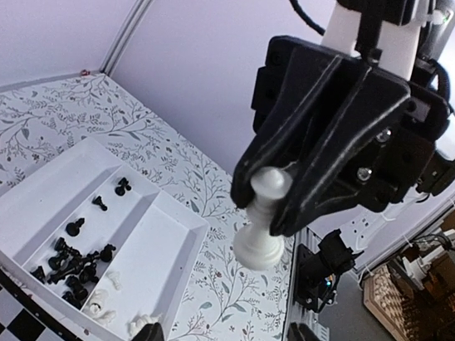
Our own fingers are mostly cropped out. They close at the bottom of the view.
The white two-compartment tray near (156, 235), left of the hand or right of it?
Answer: left
Determine the left-right offset of the tiny white plastic chessman near (257, 250) from the fingertips. Use meters.
Answer: 0.010 metres right
would 0.65 metres of forward travel leave the gripper short of the white two-compartment tray near (156, 235)
Answer: no
